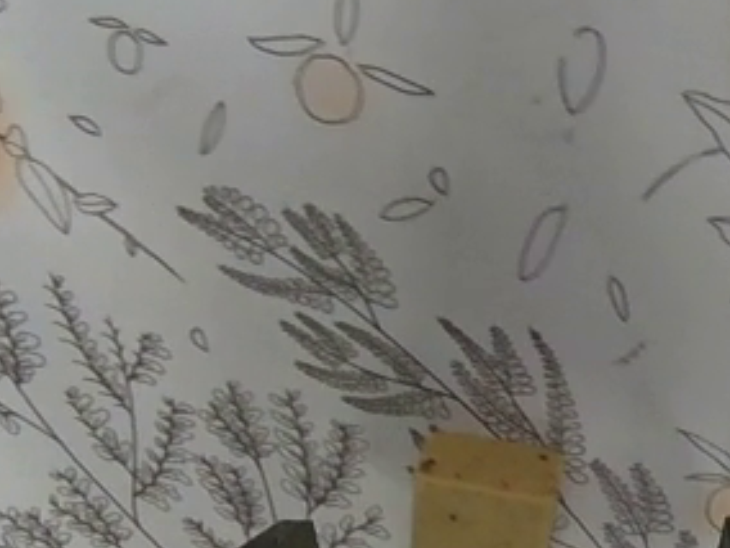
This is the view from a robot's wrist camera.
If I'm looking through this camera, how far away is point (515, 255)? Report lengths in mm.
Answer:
143 millimetres.
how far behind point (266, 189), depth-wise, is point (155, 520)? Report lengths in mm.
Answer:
41 millimetres.
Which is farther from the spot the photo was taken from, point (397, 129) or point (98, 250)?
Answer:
Point (98, 250).
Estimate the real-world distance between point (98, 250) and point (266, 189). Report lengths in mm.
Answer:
31 millimetres.
